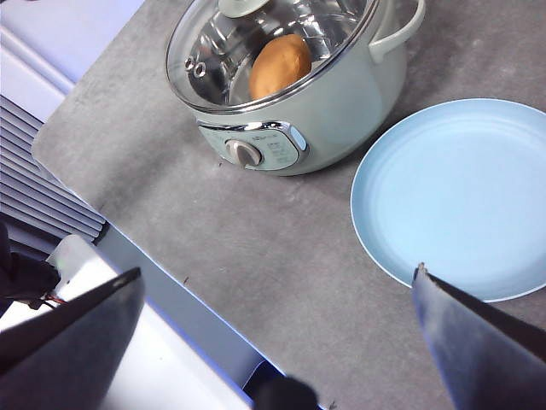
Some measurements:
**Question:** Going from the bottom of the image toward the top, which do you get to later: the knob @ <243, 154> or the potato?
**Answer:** the potato

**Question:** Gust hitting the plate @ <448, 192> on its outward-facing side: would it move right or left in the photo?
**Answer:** left

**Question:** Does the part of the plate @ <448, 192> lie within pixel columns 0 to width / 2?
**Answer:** no

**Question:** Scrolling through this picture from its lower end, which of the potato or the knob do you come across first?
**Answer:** the knob

